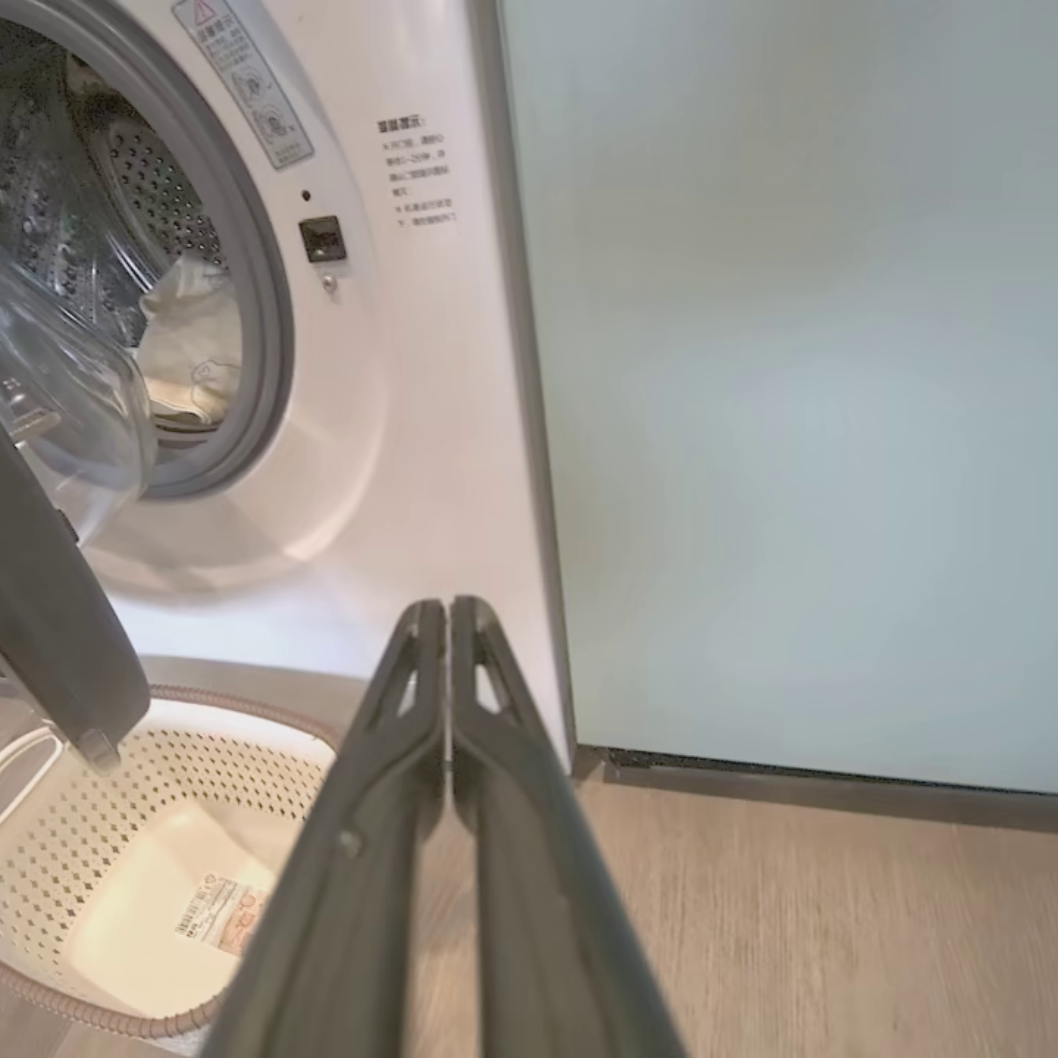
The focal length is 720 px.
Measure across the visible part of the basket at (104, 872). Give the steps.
Real size ≈ 23.3 cm
Edge pixels: (43, 1005), (189, 689)
Size in pixels = √((189 - 43)² + (1005 - 689)²) = 348 px
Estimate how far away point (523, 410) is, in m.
0.383
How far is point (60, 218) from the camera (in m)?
0.653
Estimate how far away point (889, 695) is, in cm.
44.4
